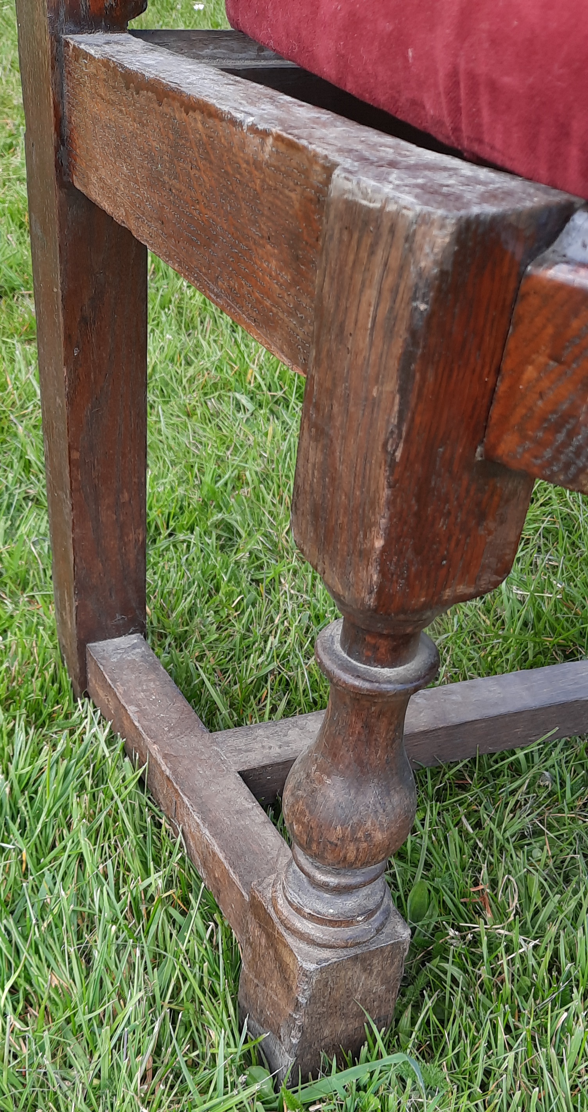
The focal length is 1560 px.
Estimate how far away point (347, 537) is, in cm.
61.5
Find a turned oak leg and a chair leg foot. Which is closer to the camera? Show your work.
Turned oak leg: at (386, 579), depth ≈ 60.6 cm
Chair leg foot: at (315, 988), depth ≈ 77.1 cm
Comparison: 60.6 < 77.1
Closer: turned oak leg
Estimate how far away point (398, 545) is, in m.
0.597
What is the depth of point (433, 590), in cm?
61.4
